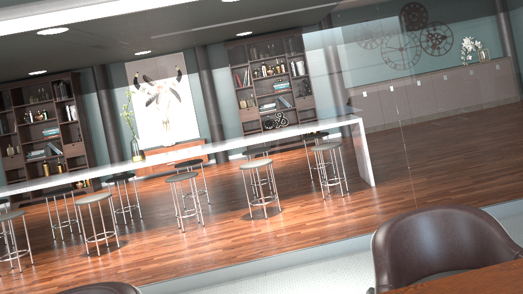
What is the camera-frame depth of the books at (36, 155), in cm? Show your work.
Edges: (26, 156), (46, 153)
Real size across the view ≈ 33.1 cm
Size in the image = √((46 - 26)² + (156 - 153)²) = 20 px
Focal length ≈ 540 px
Distance = focal length · real size / size in the image = 540 · 33.1 / 20 = 893.7 cm
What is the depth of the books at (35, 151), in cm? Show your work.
Edges: (27, 154), (45, 149)
Real size across the view ≈ 29.6 cm
Size in the image = √((45 - 27)² + (154 - 149)²) = 19 px
Distance = focal length · real size / size in the image = 540 · 29.6 / 19 = 841.3 cm
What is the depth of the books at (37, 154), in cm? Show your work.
Edges: (26, 155), (46, 152)
Real size across the view ≈ 32.9 cm
Size in the image = √((46 - 26)² + (155 - 152)²) = 20 px
Distance = focal length · real size / size in the image = 540 · 32.9 / 20 = 888.3 cm
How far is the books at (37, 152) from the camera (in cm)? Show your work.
Edges: (27, 154), (45, 150)
Real size across the view ≈ 31.1 cm
Size in the image = √((45 - 27)² + (154 - 150)²) = 18 px
Distance = focal length · real size / size in the image = 540 · 31.1 / 18 = 933.0 cm
